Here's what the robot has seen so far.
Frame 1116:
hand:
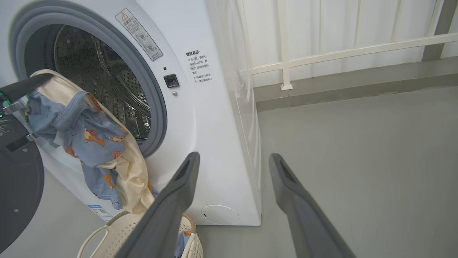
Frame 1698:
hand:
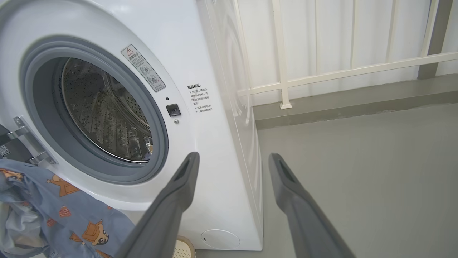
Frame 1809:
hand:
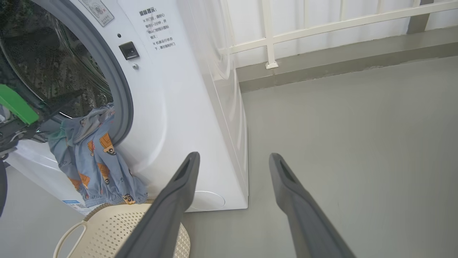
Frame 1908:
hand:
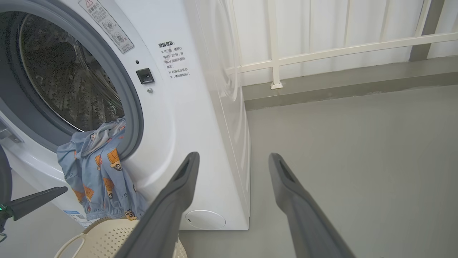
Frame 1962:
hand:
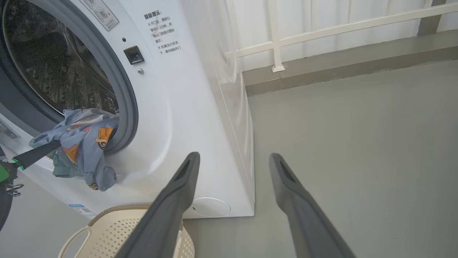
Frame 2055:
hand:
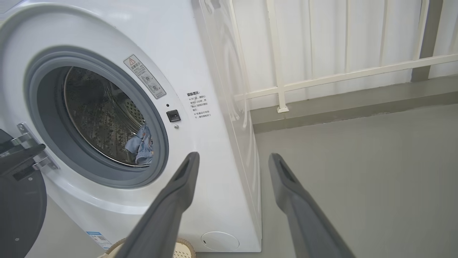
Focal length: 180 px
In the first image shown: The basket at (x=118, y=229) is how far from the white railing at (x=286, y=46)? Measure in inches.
approximately 37.8 inches

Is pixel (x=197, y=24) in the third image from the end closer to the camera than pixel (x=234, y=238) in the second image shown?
yes

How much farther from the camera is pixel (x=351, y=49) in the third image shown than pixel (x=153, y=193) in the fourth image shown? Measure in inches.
18.7 inches

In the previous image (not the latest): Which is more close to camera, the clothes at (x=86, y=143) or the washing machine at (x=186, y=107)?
the washing machine

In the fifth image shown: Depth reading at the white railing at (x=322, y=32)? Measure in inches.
approximately 30.7 inches

